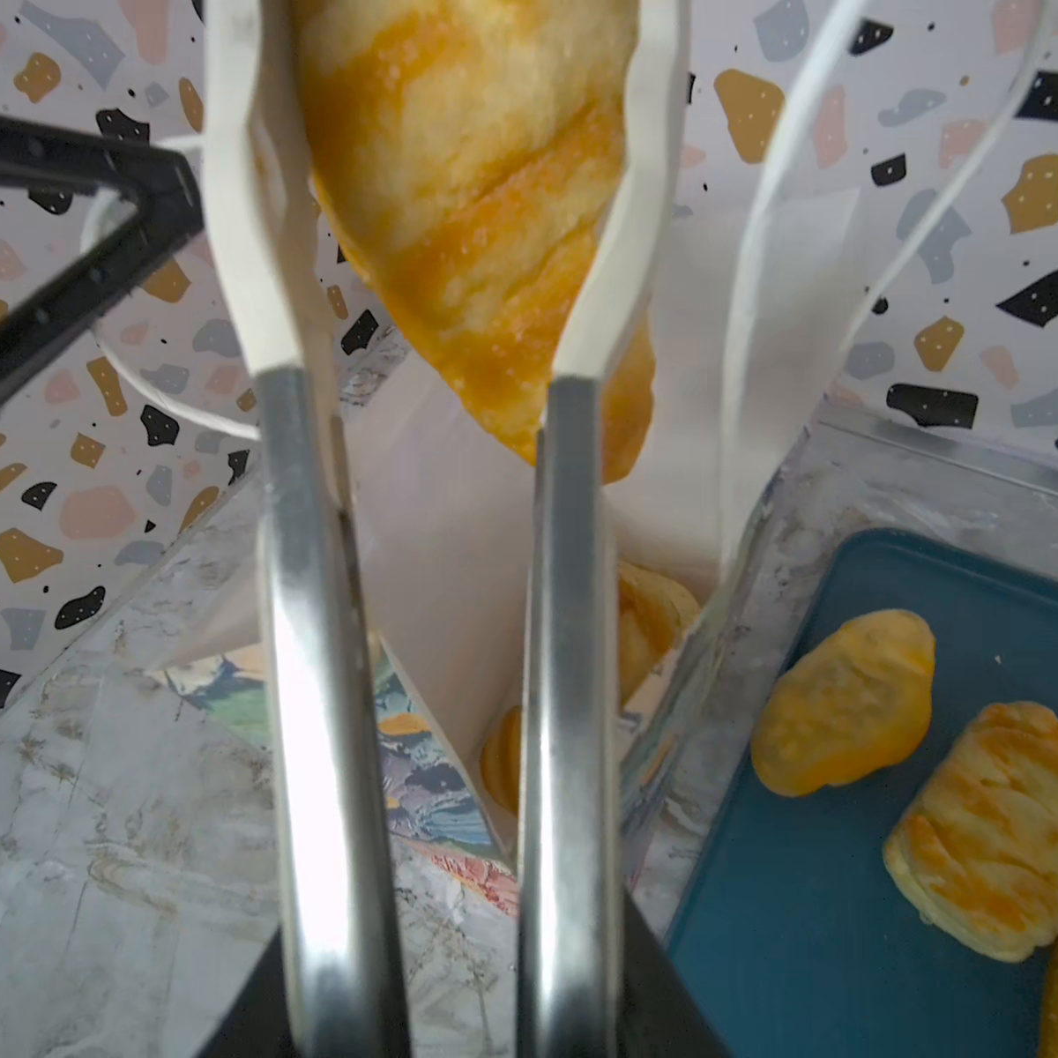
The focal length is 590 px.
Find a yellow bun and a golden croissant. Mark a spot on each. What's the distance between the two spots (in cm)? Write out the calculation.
Yellow bun: at (845, 706), depth: about 30.6 cm
Golden croissant: at (471, 183), depth: about 9.9 cm
Offset in the image plane: about 24.2 cm
Depth offset = 30.6 - 9.9 = 20.7 cm
Total distance = sqrt(offset in the image plane^2 + depth offset^2) = sqrt(24.2^2 + 20.7^2) = 31.8 cm
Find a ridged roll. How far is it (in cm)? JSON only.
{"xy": [1010, 825], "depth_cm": 26.0}
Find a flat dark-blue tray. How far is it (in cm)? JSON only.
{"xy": [1002, 596], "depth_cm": 36.1}
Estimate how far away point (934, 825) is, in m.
0.273
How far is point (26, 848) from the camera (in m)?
0.410
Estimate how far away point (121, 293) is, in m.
0.143
